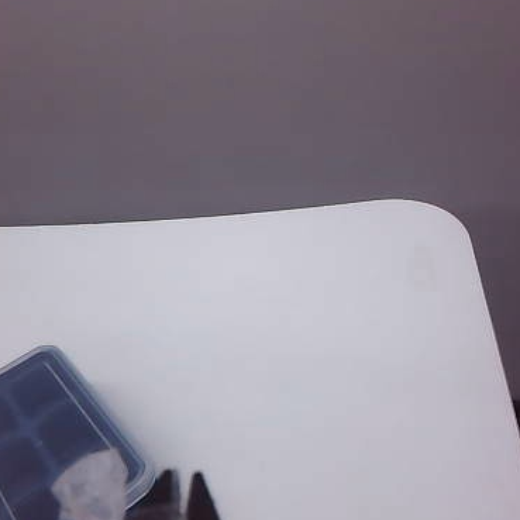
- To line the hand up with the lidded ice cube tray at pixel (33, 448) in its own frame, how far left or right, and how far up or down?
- left: 91 millimeters, down: 161 millimeters
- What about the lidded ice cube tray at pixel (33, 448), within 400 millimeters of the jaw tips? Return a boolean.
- true
